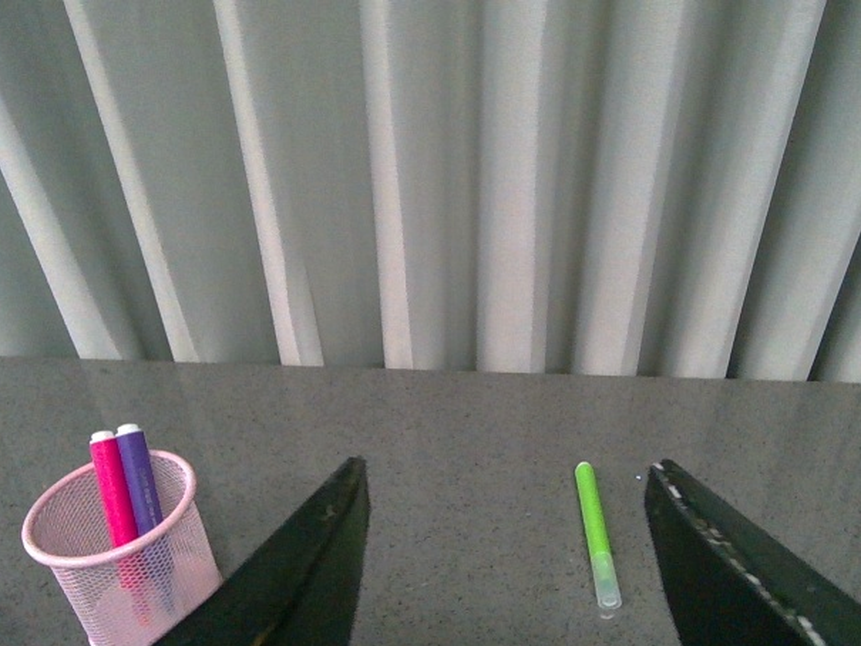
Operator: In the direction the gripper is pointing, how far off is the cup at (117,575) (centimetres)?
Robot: roughly 12.5 cm
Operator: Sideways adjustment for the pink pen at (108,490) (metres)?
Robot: 0.216 m left
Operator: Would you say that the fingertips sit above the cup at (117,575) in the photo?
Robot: yes
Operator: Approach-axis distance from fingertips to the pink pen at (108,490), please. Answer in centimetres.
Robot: roughly 17.4 cm
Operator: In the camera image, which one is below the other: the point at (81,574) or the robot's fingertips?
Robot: the point at (81,574)
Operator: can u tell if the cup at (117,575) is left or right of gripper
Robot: left
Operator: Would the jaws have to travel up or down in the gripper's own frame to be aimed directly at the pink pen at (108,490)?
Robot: down
